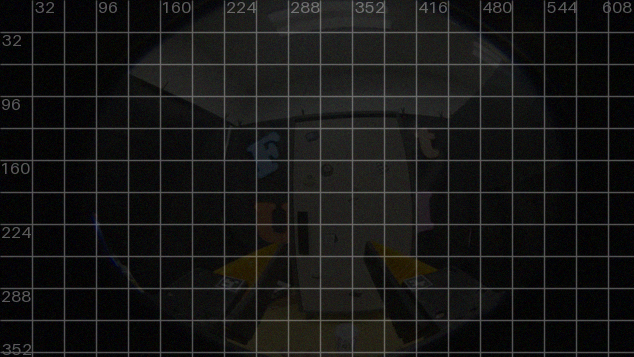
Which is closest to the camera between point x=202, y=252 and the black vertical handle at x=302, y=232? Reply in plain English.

Between the black vertical handle at x=302, y=232 and point x=202, y=252, the nearer to the camera turns out to be the black vertical handle at x=302, y=232.

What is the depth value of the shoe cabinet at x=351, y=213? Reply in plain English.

From the lens, the shoe cabinet at x=351, y=213 is about 451mm away.

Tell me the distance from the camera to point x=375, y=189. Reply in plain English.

Looking through the camera, point x=375, y=189 is about 451mm away.

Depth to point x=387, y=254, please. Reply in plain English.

Along the camera's viewing axis, point x=387, y=254 is 122mm out.

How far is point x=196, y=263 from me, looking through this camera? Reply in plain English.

In camera coordinates, point x=196, y=263 has a depth of 754mm.

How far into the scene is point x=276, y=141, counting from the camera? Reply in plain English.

Relative to the camera, point x=276, y=141 sits at a depth of 1135mm.

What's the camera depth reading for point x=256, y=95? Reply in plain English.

The distance between the camera and point x=256, y=95 comes out to 2080mm.

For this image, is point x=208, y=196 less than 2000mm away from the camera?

Yes

